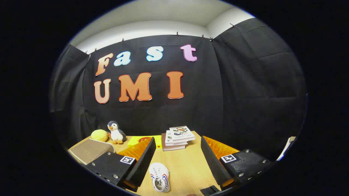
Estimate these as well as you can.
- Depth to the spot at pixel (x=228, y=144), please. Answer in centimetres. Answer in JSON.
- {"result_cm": 80.3}
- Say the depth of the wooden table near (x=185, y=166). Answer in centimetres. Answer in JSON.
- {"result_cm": 33.7}
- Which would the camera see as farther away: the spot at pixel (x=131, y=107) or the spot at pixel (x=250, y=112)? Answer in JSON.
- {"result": "spot at pixel (x=131, y=107)"}
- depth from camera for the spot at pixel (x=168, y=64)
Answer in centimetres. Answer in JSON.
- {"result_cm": 84.1}
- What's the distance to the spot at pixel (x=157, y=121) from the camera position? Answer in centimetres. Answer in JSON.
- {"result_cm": 85.4}
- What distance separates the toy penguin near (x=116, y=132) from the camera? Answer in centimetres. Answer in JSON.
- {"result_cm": 56.0}
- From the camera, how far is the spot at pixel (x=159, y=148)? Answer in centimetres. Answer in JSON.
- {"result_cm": 52.7}
